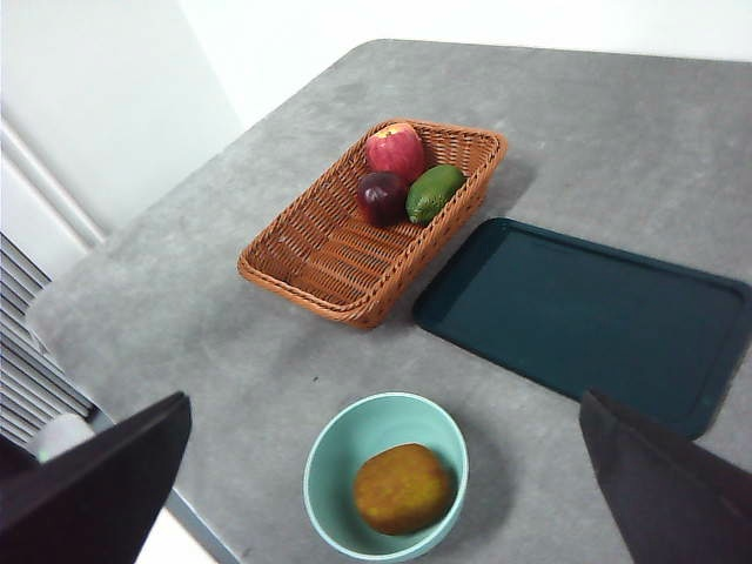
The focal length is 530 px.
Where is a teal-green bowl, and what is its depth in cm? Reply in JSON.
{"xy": [353, 442], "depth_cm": 42.3}
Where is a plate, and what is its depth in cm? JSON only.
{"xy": [588, 311], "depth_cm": 47.6}
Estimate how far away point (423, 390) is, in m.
0.475
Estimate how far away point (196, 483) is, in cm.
47.7
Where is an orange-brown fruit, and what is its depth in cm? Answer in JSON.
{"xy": [403, 489], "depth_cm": 37.6}
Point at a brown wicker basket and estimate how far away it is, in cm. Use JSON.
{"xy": [341, 253], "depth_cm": 61.8}
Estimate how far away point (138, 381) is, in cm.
58.5
